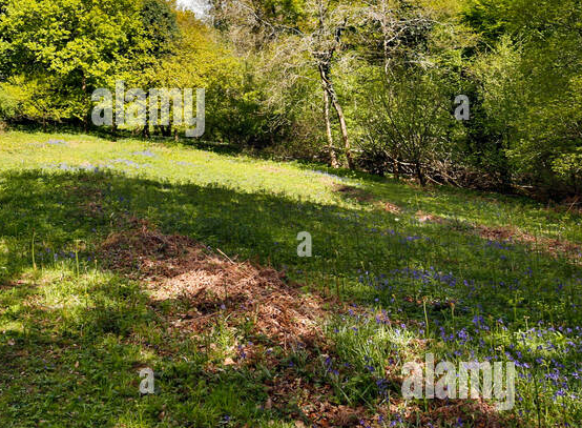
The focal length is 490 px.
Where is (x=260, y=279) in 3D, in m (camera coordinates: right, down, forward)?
(-0.68, 1.08, 8.89)

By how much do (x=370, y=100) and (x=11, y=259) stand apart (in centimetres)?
2429

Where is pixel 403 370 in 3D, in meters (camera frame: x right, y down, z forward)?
(1.12, 1.75, 6.58)

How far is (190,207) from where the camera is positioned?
14076mm

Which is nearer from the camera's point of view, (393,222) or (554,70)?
(393,222)

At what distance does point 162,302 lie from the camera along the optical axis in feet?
26.4

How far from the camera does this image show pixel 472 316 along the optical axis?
8.47 metres

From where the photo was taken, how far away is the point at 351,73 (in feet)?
102

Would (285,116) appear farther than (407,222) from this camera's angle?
Yes

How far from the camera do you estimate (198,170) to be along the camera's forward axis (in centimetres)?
2357

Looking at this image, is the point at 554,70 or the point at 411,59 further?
the point at 411,59

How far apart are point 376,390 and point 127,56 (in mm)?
39516

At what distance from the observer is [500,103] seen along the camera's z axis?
25888 millimetres

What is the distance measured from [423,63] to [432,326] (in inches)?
831

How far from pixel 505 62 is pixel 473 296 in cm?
2024

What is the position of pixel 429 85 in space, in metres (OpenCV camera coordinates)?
(6.55, -6.91, 28.22)

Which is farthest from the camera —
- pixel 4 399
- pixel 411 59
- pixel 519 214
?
pixel 411 59

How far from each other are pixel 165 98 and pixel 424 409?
37.8 metres

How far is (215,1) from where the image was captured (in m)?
39.5

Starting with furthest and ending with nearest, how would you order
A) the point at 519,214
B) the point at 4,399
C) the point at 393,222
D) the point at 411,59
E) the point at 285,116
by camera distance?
the point at 285,116
the point at 411,59
the point at 519,214
the point at 393,222
the point at 4,399

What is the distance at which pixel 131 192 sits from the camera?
15.0 m

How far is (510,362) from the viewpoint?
6.56m

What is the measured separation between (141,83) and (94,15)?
6.79 m
